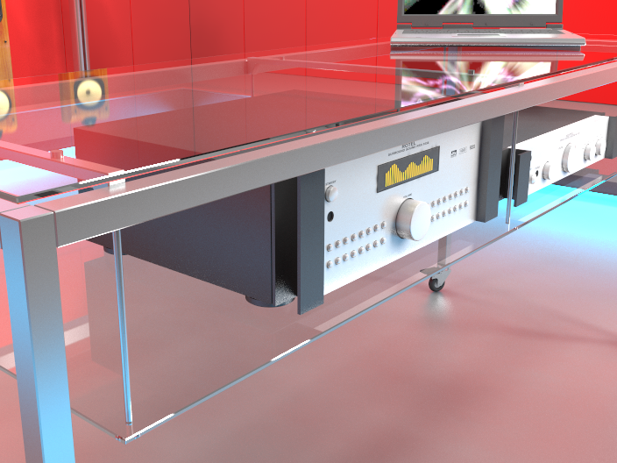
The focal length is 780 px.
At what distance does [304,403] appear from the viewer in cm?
157

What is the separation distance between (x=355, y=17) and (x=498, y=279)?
8.14 ft

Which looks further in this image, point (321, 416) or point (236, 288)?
point (321, 416)

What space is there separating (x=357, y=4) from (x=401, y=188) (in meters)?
3.58

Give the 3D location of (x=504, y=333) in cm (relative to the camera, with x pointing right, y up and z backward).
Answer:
(46, -24, -189)

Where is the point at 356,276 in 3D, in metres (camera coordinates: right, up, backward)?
(0.05, -0.05, -0.87)

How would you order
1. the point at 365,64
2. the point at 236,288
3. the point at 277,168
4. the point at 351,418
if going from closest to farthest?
the point at 277,168 < the point at 236,288 < the point at 365,64 < the point at 351,418

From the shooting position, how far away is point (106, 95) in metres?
0.88

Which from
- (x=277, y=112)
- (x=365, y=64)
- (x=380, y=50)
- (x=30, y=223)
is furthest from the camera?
(x=380, y=50)

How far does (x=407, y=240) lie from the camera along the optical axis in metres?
0.94

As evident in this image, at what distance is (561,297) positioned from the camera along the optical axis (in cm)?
210

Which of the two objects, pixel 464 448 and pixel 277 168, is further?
pixel 464 448

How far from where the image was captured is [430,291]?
2.13 meters

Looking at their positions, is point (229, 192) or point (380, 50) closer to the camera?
point (229, 192)

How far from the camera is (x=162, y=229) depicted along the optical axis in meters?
0.88

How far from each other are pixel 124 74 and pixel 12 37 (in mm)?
3473

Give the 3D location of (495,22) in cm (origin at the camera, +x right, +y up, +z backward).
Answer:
(39, 44, -164)

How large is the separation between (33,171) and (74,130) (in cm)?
15

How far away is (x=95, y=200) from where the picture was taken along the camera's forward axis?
1.68 feet

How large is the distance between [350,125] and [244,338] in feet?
1.12

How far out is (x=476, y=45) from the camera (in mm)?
1404

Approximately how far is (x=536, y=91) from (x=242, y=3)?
13.2ft

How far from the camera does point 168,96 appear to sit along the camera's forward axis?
0.87 m
